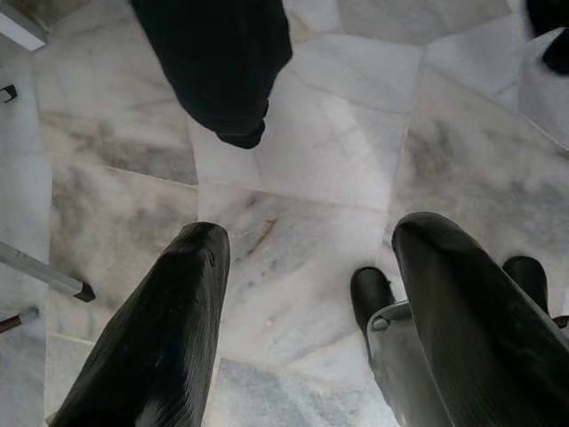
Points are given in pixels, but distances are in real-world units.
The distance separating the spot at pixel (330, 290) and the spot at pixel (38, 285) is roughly 55.5 cm.
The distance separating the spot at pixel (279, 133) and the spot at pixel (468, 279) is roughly 60.5 cm.
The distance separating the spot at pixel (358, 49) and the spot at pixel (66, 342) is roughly 76.3 cm.
